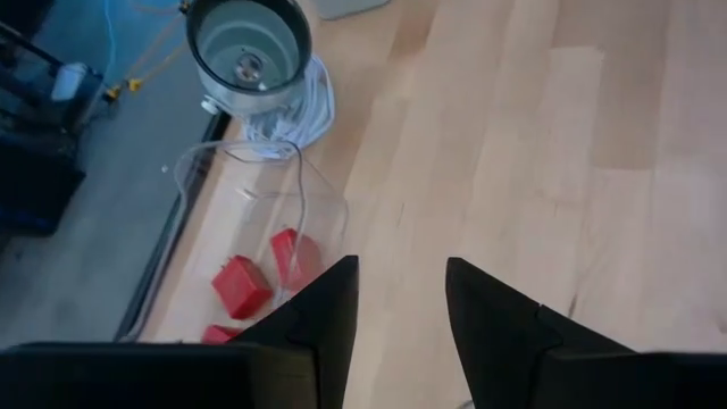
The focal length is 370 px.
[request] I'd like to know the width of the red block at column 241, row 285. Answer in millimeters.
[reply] 62 millimeters
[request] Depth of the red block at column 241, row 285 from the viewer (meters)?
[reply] 0.395 meters
